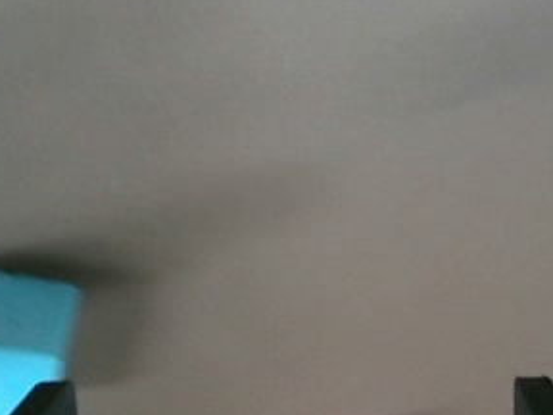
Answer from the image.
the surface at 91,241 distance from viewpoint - 35.2cm.
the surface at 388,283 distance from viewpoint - 37.8cm.
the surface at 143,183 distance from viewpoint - 34.3cm.
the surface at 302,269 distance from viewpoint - 36.9cm.
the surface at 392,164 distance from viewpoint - 35.3cm.
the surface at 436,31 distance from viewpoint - 33.0cm.
